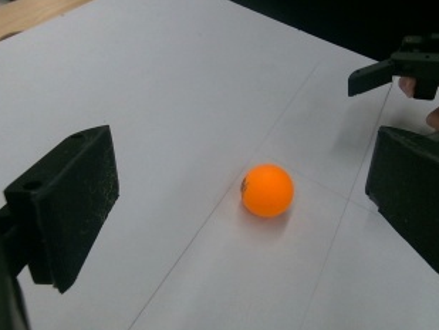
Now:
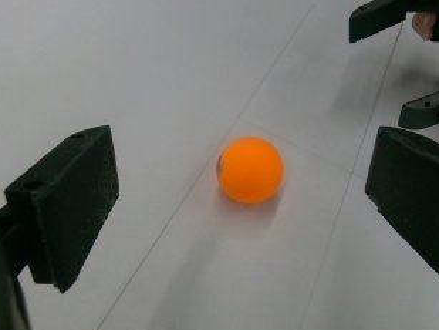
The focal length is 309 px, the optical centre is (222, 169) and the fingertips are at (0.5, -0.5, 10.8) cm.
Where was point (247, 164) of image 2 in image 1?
[266, 184]
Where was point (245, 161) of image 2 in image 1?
[263, 182]
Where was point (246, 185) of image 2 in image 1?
[264, 201]
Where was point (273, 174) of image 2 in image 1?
[285, 194]
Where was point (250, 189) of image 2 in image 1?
[267, 205]
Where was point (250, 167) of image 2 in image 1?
[268, 186]
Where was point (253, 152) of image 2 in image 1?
[270, 176]
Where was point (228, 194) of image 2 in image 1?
[248, 208]
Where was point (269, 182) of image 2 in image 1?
[282, 200]
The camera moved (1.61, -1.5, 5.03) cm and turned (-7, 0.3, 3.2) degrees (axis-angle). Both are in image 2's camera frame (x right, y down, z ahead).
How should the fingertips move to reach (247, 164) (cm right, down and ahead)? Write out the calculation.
Same point in image 1: (266, 184)
Lens distortion: small
Corrected for the turn = (266, 184) rotated by (7, -0.3, -3.2) degrees = (264, 144)
Parallax in y = 144 - 164 = -20 px
Pixels from centre = 144 - 169 = -25 px
Depth = (focal length · move down - pixels from centre · move ahead) / parallax = (309 · (-1.5) - (-25) · 5.03) / (-20) = (-463.5 - (-125.75)) / (-20) = -337.75 / (-20) = 16.9 cm
Right of the camera = (x - centre x) · depth / focal length = (247 - 222) · 16.9 / 309 = 1.4 cm
Down from the camera = (y - centre y) · depth / focal length = (164 - 169) · 16.9 / 309 = -0.3 cm
Offset = (right, down, depth) - fingertips = (1.4, -0.3, 16.9) - (0.5, -0.5, 10.8) = (0.9, 0.2, 6.1) cm
Between the fingers? no
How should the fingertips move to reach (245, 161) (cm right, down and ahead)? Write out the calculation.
Same point in image 1: (263, 182)
Lens distortion: small
Corrected for the turn = (263, 182) rotated by (7, -0.3, -3.2) degrees = (261, 142)
Parallax in y = 142 - 161 = -19 px
Pixels from centre = 142 - 169 = -27 px
Depth = (focal length · move down - pixels from centre · move ahead) / parallax = (309 · (-1.5) - (-27) · 5.03) / (-19) = (-463.5 - (-135.81)) / (-19) = -327.69 / (-19) = 17.2 cm
Right of the camera = (x - centre x) · depth / focal length = (245 - 222) · 17.2 / 309 = 1.3 cm
Down from the camera = (y - centre y) · depth / focal length = (161 - 169) · 17.2 / 309 = -0.4 cm
Offset = (right, down, depth) - fingertips = (1.3, -0.4, 17.2) - (0.5, -0.5, 10.8) = (0.8, 0.1, 6.4) cm
Between the fingers? no
